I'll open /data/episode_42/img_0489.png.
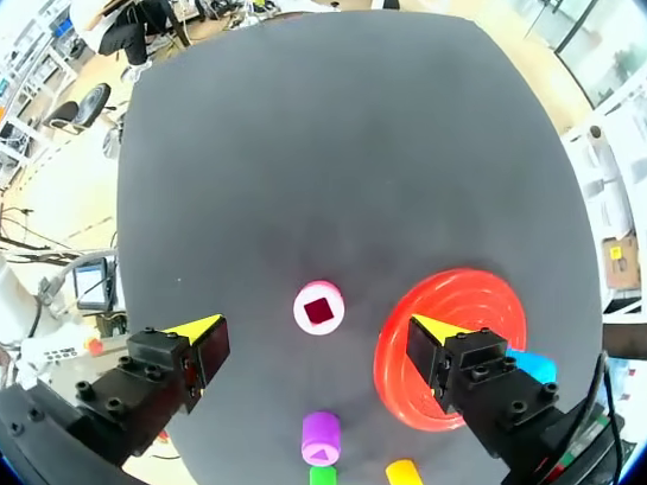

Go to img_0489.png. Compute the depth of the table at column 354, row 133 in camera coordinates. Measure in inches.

9.5

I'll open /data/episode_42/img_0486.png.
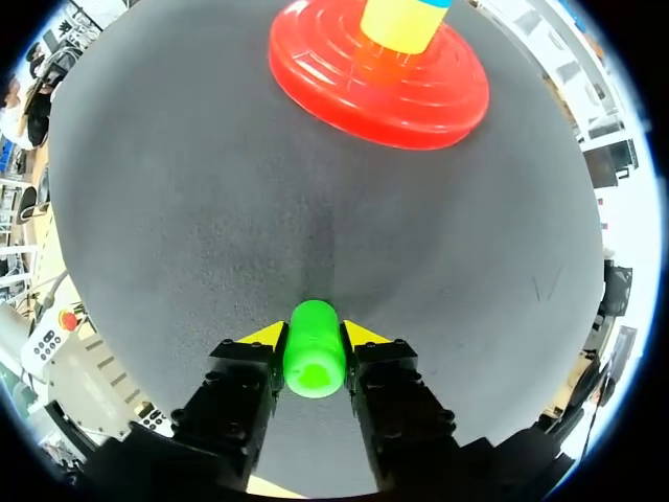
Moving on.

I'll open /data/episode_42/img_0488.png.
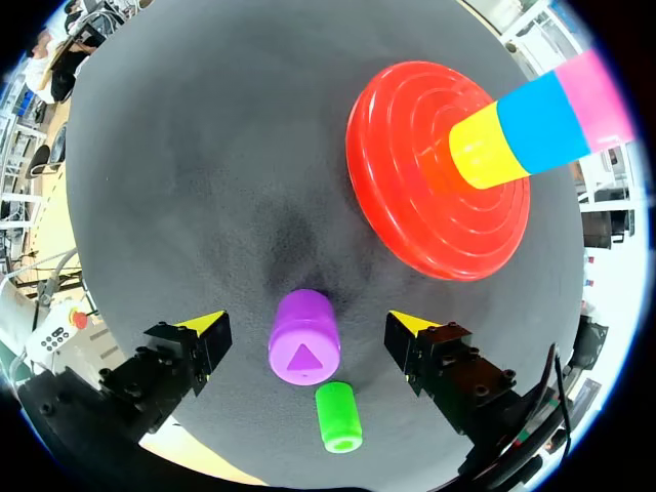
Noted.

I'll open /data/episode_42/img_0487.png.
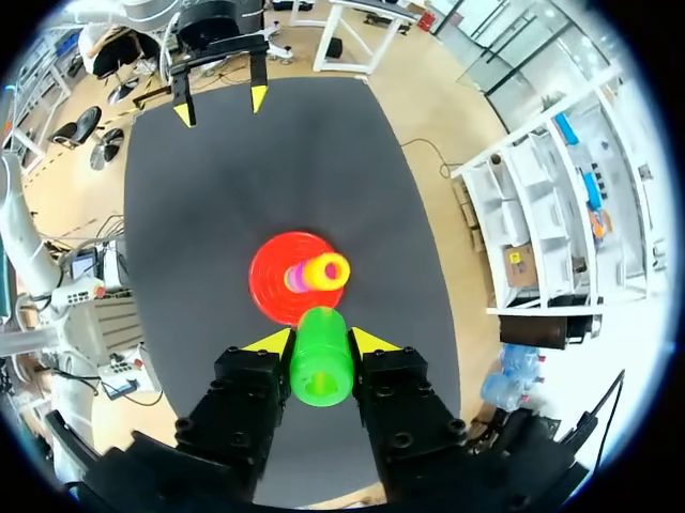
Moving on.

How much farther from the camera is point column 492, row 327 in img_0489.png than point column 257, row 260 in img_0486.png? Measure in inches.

2.7

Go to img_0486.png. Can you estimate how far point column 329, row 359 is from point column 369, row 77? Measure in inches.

5.2

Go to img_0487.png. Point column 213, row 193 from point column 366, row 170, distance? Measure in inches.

12.9

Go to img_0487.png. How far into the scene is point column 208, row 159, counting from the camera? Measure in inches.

15.8

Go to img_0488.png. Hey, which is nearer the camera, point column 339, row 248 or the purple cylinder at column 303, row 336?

purple cylinder at column 303, row 336

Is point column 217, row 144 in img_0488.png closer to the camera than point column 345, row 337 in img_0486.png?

No

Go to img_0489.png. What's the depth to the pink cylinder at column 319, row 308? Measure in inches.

6.6

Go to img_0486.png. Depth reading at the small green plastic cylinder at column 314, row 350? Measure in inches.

2.7

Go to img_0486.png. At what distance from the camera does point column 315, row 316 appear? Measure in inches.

3.8

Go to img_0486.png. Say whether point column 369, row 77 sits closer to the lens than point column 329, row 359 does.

No

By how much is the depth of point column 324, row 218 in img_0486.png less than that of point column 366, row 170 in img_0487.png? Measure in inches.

14.3

